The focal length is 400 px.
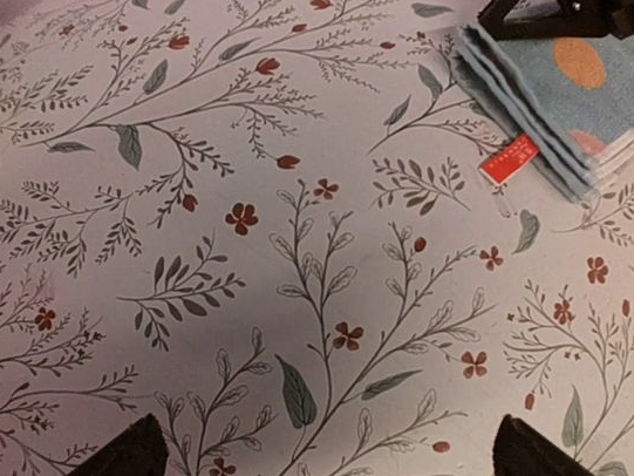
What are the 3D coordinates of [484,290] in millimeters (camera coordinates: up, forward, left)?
(-26, 185, -83)

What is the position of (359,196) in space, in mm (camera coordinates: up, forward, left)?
(21, 204, -22)

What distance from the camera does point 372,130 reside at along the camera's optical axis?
0.22 meters

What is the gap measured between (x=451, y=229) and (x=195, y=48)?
0.20 m

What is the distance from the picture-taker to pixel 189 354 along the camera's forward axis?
179 millimetres

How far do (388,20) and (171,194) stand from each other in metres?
0.19

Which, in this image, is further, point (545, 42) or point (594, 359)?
point (545, 42)

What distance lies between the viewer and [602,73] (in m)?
0.22

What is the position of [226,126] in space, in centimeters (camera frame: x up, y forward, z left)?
(6.5, 22.2, 5.2)

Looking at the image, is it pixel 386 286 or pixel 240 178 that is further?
pixel 240 178

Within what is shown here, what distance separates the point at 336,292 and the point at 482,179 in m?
0.10

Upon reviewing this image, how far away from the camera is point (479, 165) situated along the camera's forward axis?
0.21m

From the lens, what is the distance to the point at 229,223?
0.20 m

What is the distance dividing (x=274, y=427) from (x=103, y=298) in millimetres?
110

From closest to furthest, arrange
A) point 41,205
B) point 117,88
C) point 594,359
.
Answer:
point 594,359 → point 41,205 → point 117,88

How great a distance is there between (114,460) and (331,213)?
0.15 meters

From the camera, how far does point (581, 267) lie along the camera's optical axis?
187 mm

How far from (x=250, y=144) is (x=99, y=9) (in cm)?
22.0

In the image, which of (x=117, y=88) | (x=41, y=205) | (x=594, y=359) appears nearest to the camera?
(x=594, y=359)

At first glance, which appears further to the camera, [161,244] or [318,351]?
[161,244]

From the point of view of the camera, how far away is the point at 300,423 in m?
0.17

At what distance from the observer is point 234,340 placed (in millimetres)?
181

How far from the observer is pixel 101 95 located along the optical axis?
23.7 centimetres
